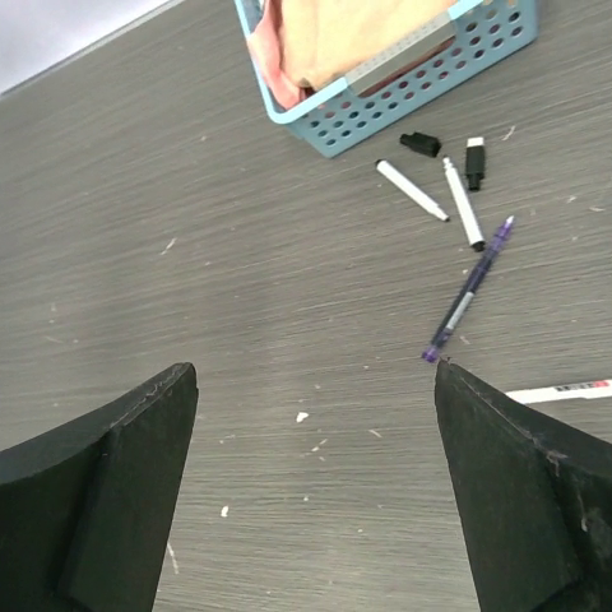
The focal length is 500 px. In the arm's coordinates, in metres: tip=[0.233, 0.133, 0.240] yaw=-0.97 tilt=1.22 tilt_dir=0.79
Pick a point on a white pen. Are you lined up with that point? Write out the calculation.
White pen: at (383, 166)
Going straight down, the gripper lands at: (472, 424)
Offset right in the image: about -0.050 m
Offset up in the image: about 0.209 m
Image right, in the arm's axes = (cos(yaw), sin(yaw)) = (cos(-0.97), sin(-0.97)) = (0.565, -0.825)
Image up, in the arm's axes = (-sin(yaw), cos(yaw)) = (0.825, 0.565)
Move = offset right * image right + offset up * image up = -0.050 * (0.565, -0.825) + 0.209 * (0.825, 0.565) = (0.144, 0.159) m
New position = tip + move = (0.233, 0.133) + (0.144, 0.159) = (0.377, 0.292) m
Distance to move = sqrt(0.144^2 + 0.159^2) = 0.215 m
Lined up (within 0.02 m)? 0.215 >= 0.02, so no
